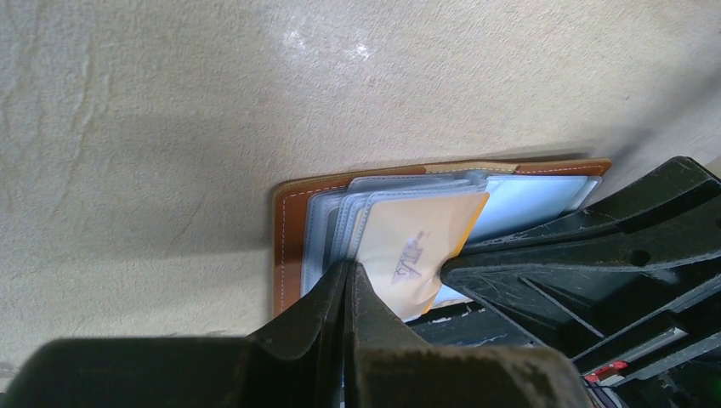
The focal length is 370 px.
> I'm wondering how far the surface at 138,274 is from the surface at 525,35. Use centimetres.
15.0
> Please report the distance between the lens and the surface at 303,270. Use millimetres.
151
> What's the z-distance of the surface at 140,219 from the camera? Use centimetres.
10.8
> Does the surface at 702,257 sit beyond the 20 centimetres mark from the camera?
No
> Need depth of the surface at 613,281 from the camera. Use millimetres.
167
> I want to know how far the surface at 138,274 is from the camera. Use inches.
4.9
